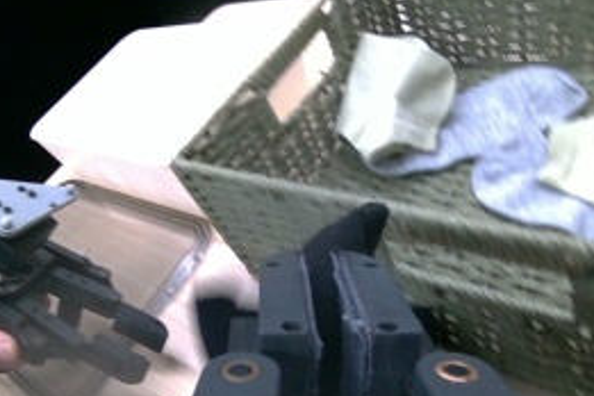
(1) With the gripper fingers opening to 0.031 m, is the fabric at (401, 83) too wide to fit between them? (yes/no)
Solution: Yes.
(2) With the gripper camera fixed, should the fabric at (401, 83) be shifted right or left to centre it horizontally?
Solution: Left.
